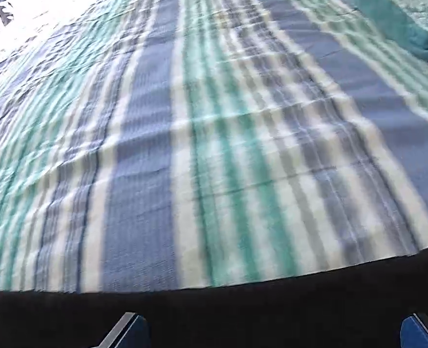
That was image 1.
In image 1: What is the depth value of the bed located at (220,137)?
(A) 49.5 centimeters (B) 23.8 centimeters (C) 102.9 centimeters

B

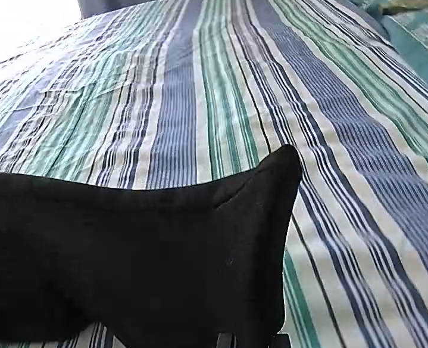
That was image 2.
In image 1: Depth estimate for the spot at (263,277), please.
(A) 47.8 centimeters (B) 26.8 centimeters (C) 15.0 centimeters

C

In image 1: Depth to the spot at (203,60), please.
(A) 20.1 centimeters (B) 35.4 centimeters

B

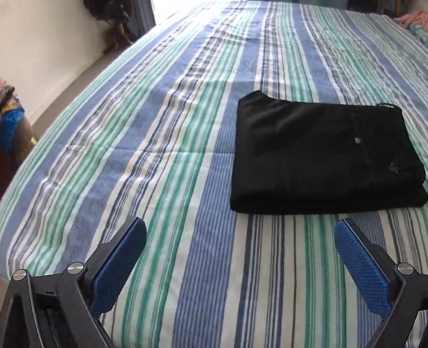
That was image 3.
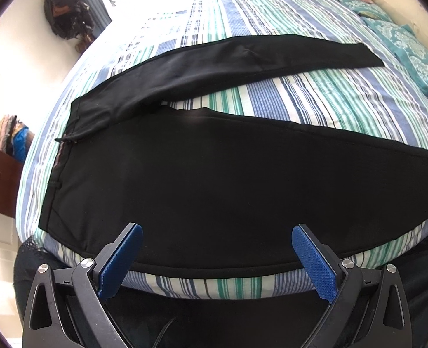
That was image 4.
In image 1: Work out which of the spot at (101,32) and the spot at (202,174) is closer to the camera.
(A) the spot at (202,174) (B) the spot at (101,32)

A

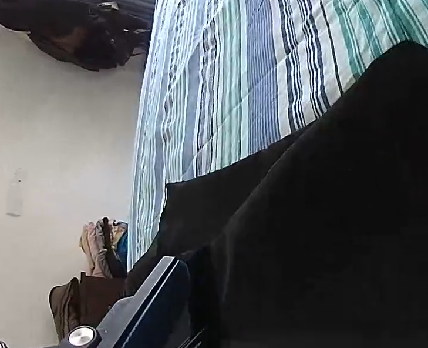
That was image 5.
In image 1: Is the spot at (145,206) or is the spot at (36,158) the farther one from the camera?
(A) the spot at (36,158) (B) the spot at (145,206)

A

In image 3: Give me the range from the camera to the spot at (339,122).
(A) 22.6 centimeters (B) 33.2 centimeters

B

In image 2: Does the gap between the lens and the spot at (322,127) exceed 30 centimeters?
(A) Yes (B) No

A

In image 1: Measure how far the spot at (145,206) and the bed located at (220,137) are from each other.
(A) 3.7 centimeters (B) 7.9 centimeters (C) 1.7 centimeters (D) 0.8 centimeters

B

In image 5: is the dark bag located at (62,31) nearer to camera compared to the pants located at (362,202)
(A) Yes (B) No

B

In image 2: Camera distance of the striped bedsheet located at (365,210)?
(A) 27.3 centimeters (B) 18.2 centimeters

A

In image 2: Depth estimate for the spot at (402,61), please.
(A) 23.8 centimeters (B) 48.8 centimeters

B

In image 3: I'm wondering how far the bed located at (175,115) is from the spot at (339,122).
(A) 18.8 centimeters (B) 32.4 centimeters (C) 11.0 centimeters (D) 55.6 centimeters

B

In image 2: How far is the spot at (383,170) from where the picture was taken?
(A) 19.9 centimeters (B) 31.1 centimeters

B

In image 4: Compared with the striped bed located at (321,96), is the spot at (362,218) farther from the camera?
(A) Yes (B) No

B

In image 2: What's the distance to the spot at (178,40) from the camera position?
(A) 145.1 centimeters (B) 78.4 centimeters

B

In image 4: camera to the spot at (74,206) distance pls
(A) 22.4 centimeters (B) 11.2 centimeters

A

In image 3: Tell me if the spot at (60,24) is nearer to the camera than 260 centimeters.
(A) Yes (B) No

A

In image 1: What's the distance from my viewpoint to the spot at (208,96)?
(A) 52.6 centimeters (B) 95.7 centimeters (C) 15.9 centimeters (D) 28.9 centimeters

D

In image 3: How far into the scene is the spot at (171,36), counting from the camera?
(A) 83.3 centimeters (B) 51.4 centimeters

A

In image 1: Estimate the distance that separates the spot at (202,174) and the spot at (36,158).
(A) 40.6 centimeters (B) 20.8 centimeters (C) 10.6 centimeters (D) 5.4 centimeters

B

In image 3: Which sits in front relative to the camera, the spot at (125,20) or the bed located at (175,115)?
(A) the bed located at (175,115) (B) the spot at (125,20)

A

